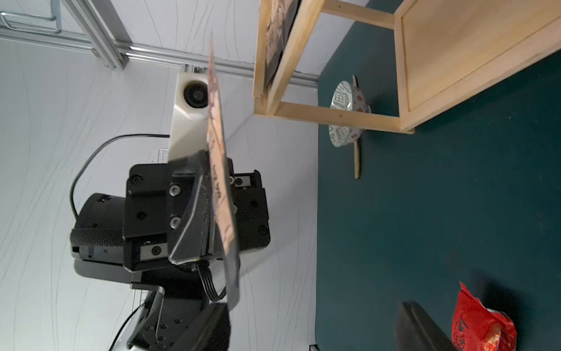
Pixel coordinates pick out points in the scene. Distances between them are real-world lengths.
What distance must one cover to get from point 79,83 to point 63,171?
214mm

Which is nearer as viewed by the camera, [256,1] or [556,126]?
[556,126]

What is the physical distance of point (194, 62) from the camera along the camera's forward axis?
807 mm

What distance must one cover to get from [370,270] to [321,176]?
30.8 cm

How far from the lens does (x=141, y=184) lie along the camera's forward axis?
0.207 metres

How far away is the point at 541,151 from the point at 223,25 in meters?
0.663

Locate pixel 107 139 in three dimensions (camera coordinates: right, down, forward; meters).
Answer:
(-0.437, -0.088, 0.758)

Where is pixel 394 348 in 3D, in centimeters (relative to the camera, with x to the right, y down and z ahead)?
(16.0, 22.3, 39.1)

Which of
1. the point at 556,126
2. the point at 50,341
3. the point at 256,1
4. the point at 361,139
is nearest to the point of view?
the point at 556,126

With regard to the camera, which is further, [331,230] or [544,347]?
[331,230]

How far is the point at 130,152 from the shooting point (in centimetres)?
76.1

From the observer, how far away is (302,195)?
2.743 feet

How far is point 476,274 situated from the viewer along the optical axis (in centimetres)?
27.1

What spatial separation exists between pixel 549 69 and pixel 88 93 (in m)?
0.914

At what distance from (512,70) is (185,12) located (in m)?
0.650

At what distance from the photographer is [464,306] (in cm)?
25.9

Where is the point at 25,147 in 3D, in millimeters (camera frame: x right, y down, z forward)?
(-602, -65, 724)

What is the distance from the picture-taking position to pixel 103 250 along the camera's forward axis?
27.1cm

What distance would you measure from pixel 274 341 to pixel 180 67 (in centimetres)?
74.4

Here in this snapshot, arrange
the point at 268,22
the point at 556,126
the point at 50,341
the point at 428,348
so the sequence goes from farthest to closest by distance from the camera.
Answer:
1. the point at 50,341
2. the point at 268,22
3. the point at 556,126
4. the point at 428,348

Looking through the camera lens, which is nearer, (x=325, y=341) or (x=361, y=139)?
(x=361, y=139)

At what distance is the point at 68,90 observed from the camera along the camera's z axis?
2.486ft

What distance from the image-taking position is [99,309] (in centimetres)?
70.9
